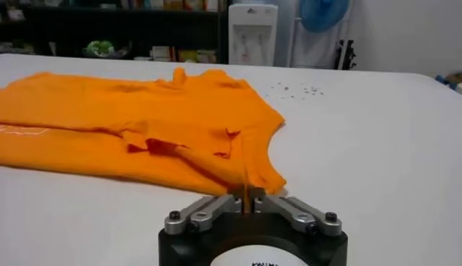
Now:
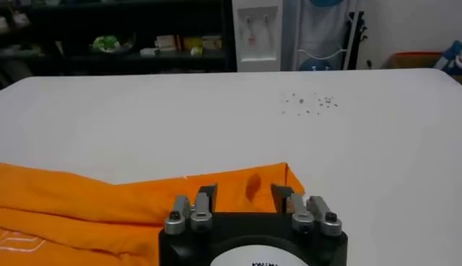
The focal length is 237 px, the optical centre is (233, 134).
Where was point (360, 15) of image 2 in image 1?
[349, 43]
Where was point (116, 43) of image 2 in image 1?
[110, 48]
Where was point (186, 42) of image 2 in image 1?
[181, 54]
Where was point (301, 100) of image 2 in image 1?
[287, 88]
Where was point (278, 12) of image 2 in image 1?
[272, 31]
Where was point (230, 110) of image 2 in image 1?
hidden
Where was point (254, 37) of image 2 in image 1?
[248, 53]
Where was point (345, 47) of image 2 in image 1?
hidden
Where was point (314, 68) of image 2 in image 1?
hidden
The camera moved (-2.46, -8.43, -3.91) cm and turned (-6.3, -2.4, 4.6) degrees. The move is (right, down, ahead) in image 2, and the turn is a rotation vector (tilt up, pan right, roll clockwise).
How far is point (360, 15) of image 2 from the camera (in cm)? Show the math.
Match in image 1: (349, 43)
Lens distortion: small
Without the rotation = (349, 43) rotated by (6.3, 2.4, -4.6) degrees = (359, -1)
Disparity in y = -1 - 15 = -16 px
Pixels from centre = -1 - 134 = -135 px
Depth = (focal length * move down - pixels from centre * move ahead) / disparity = (237 * (-8.43) - (-135) * (-3.91)) / (-16) = (-1997.91 - 527.85) / (-16) = -2525.76 / (-16) = 157.9 cm
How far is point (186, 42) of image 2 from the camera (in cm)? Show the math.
Match in image 1: (181, 54)
Lens distortion: small
Without the rotation = (181, 54) rotated by (6.3, 2.4, -4.6) degrees = (182, 29)
Disparity in y = 29 - 42 = -13 px
Pixels from centre = 29 - 134 = -105 px
Depth = (focal length * move down - pixels from centre * move ahead) / disparity = (237 * (-8.43) - (-105) * (-3.91)) / (-13) = (-1997.91 - 410.55) / (-13) = -2408.46 / (-13) = 185.3 cm
